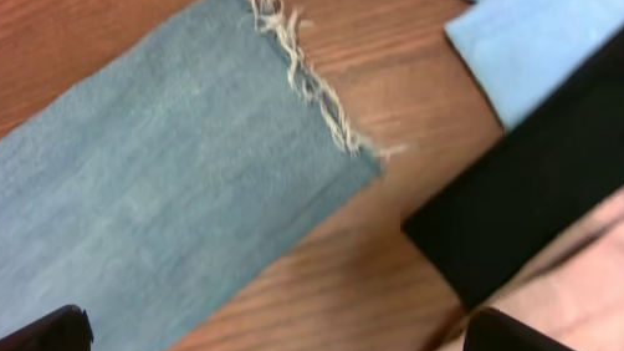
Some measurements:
Q: Estimate how far from the lens the frayed hem located at (306, 71) is. Give it in centimeters.
A: 23.6
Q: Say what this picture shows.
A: Several pieces of fabric, including a blue-grey one with a frayed end, a black one, a light blue one and a pink one, lie on a brown wooden surface.
Q: Which would the camera see as farther away: the small sky-blue cloth located at (561, 20) or the spot at pixel (173, 97)?
A: spot at pixel (173, 97)
Q: Depth to the spot at pixel (465, 57), please. Give it in centimeters.
A: 22.1
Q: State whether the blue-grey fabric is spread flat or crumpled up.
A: Spread flat
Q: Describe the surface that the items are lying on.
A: The items are lying on a brown surface with a wood grain.
Q: How far from the camera would you say the black cloth located at (555, 194) is, in centimeters?
A: 20.7
